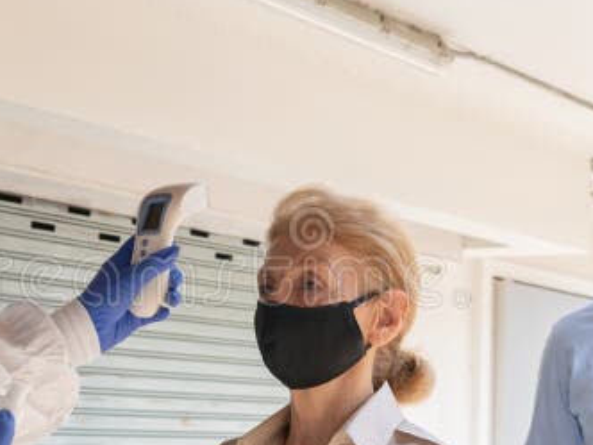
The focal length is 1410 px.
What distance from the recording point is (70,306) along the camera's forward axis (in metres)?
2.51

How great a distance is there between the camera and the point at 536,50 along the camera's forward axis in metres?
6.00

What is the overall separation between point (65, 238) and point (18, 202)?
302mm

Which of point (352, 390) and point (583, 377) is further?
point (583, 377)

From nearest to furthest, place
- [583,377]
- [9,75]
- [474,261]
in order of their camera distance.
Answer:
[583,377] → [9,75] → [474,261]

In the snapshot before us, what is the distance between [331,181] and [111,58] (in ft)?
4.82

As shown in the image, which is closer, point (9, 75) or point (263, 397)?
point (9, 75)

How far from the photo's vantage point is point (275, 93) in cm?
598

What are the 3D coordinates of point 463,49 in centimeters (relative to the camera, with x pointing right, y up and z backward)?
(70, 73, -604)

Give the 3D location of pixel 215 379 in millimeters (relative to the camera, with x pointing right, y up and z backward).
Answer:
(-376, -727, -6490)

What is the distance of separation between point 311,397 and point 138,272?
49 cm

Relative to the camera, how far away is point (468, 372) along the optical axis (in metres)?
8.62

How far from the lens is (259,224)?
263 inches

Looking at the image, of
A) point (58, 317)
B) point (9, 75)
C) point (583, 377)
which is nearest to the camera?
point (58, 317)

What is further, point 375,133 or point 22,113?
point 375,133

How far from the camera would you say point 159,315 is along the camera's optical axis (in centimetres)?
272

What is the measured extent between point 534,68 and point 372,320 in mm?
3621

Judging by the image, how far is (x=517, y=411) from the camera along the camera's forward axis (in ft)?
29.9

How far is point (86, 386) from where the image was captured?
18.6 ft

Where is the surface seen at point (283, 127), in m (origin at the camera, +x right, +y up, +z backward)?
(-0.06, 0.40, -5.99)

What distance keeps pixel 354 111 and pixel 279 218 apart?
11.9ft

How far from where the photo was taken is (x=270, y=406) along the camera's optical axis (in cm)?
691

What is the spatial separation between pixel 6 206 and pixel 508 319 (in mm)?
4628
